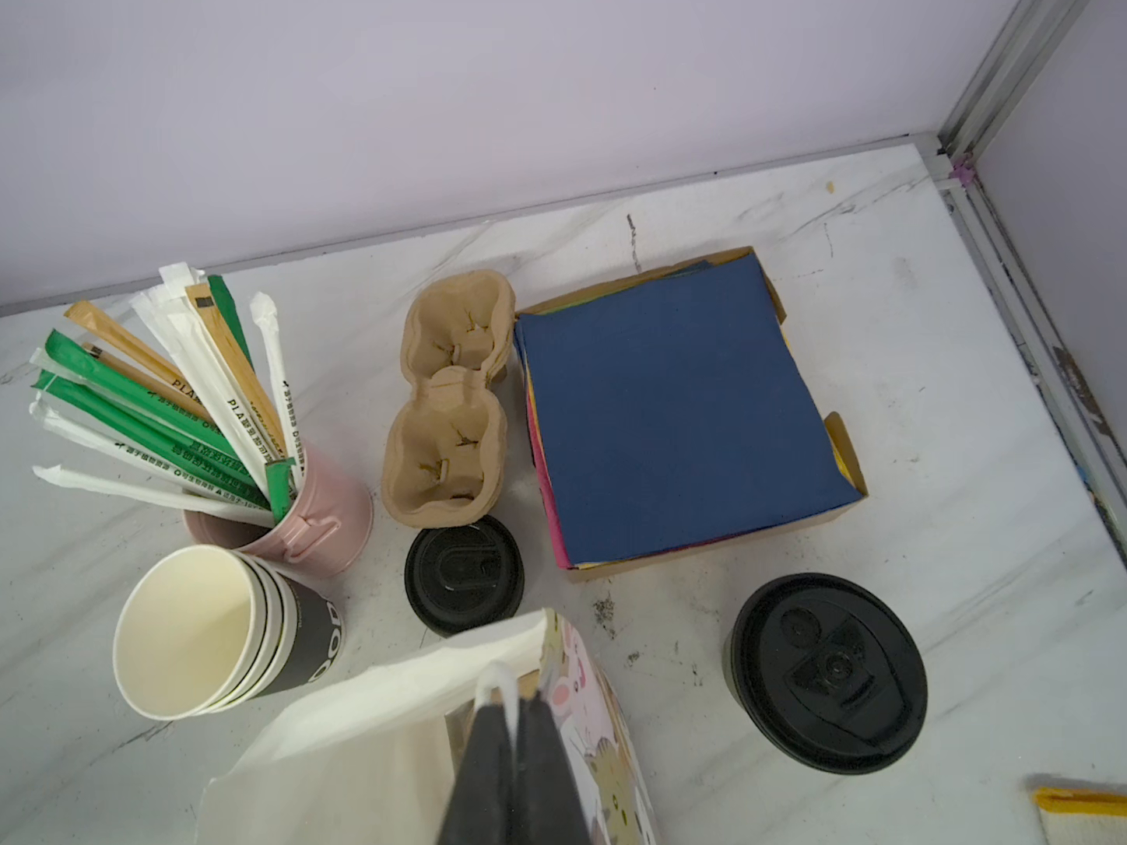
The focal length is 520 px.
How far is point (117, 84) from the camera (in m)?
0.441
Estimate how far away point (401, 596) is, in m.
0.428
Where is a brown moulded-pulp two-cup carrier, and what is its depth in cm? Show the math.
Position in the image: (447, 440)
Opposite edges: (435, 527), (469, 273)
Size in the image = √((469 - 435)² + (527 - 273)²) = 256 px
Real size ≈ 21.0 cm
Depth = focal length × real size / size in the image = 520 × 21.0 / 256 = 42.7 cm
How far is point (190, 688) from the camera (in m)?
0.313
